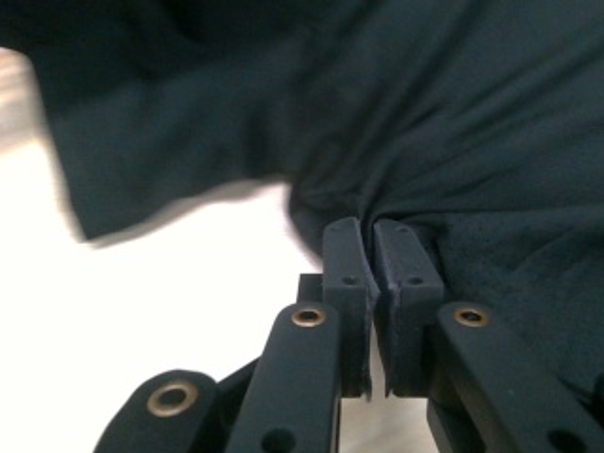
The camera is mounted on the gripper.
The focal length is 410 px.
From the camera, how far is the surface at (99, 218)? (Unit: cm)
13.0 centimeters
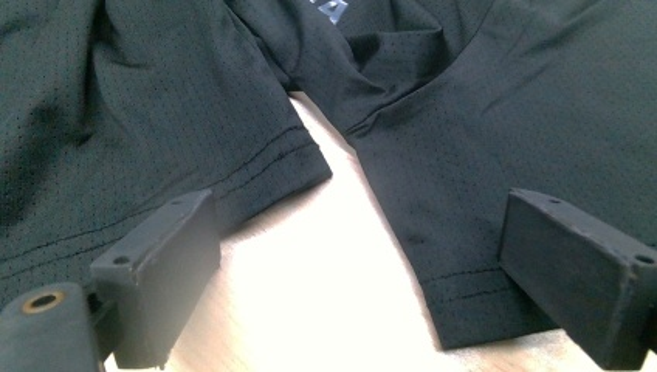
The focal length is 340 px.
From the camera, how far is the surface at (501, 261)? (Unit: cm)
8.7 centimeters
